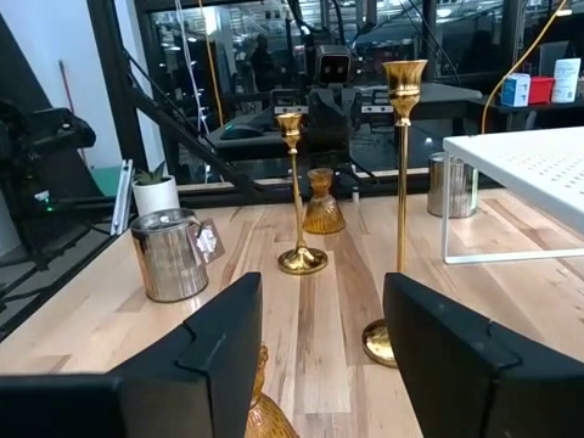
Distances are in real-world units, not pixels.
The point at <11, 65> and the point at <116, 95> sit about 2.82 metres from each other.
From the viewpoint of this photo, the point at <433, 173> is 0.65 metres away.
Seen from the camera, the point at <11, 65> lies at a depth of 2.81 metres.
